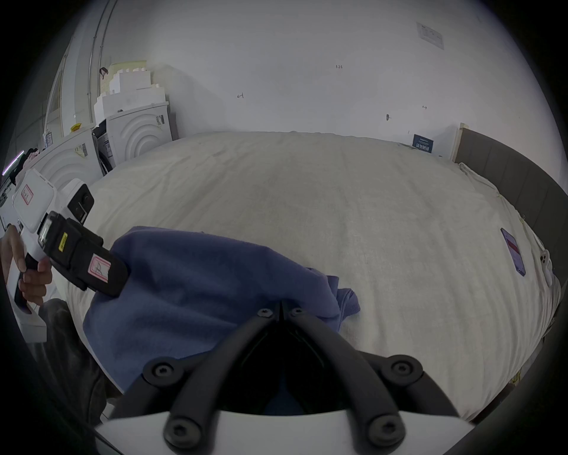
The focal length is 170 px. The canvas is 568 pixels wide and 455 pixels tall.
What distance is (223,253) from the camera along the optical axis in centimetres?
12.0

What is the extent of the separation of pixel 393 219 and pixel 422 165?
19.69 inches

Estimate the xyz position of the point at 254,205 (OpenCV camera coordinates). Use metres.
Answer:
(-0.044, -0.033, 0.243)

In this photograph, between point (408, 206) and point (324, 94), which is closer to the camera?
point (408, 206)

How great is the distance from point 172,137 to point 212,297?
5.009 feet

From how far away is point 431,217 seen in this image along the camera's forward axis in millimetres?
223

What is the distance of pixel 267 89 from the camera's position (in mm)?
845

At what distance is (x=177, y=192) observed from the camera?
28.2 cm

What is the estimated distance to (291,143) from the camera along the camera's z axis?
1.803 ft

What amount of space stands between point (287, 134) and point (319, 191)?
0.680m

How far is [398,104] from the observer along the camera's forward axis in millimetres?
715

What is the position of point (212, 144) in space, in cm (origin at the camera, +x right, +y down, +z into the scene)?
(-30.0, -34.7, 60.5)

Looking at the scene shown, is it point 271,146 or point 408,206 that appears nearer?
point 408,206

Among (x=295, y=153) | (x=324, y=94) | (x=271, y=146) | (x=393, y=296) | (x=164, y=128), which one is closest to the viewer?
(x=393, y=296)

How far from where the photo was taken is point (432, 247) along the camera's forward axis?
0.572ft

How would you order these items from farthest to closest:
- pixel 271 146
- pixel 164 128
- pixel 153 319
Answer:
pixel 164 128
pixel 271 146
pixel 153 319

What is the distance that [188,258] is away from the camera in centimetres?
11.9

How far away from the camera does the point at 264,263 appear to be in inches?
4.68

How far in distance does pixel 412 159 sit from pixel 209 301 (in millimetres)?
777

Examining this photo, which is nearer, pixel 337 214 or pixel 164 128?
pixel 337 214

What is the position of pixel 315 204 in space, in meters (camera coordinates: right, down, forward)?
(0.046, -0.035, 0.244)

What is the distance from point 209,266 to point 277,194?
0.175 m

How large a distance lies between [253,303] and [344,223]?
15.2 cm
